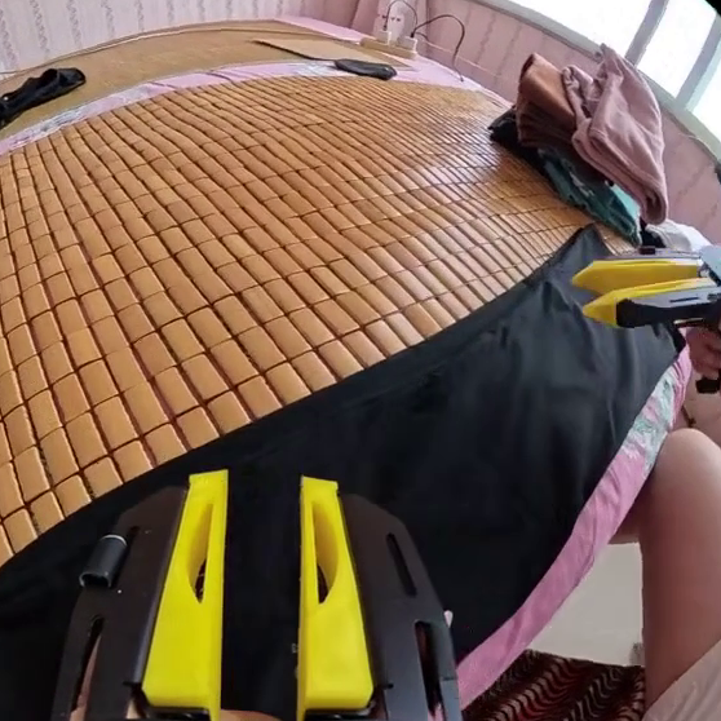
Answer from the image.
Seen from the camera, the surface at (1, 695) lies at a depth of 0.080 meters.
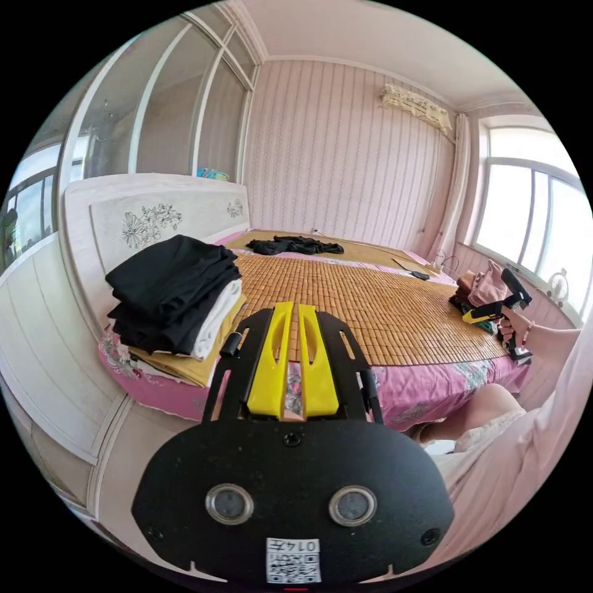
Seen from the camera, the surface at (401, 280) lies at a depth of 1.123 meters.
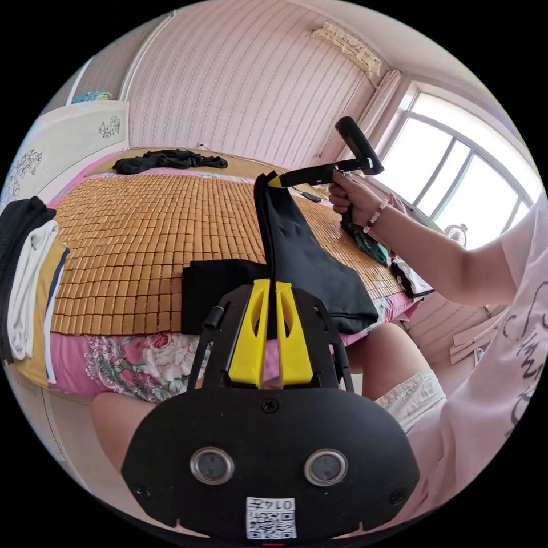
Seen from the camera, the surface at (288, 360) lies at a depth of 0.068 meters.
